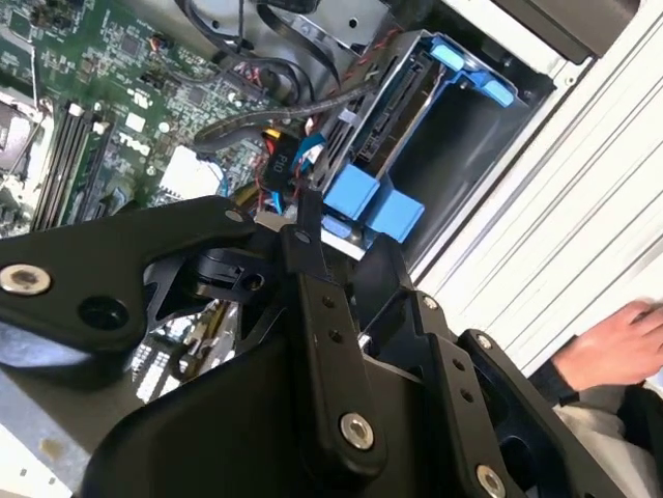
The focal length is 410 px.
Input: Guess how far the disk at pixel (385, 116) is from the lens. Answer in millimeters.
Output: It's 214 millimeters away.
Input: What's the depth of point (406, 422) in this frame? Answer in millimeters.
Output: About 81 millimeters from the camera.
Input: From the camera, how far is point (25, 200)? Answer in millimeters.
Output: Approximately 370 millimeters.
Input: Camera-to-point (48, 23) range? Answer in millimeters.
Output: Around 310 millimeters.
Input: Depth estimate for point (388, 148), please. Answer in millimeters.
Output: Maybe 221 millimeters.
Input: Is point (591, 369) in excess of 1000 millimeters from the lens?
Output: No
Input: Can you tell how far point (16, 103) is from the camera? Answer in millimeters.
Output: Roughly 329 millimeters.
